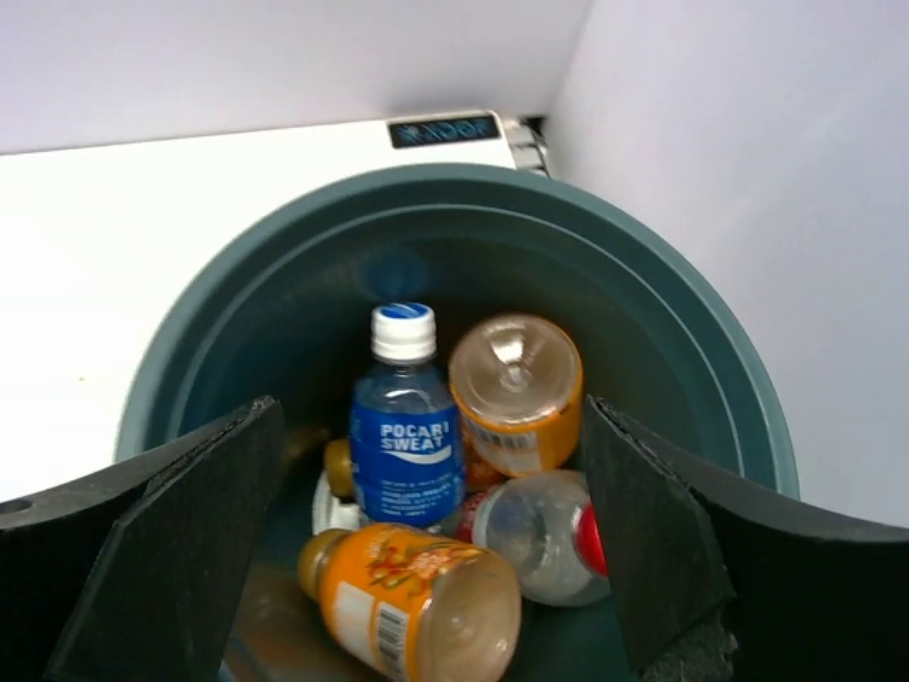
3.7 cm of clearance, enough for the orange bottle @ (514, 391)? no
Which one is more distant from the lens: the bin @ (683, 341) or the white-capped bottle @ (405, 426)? white-capped bottle
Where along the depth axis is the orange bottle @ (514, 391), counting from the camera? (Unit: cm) 25.8
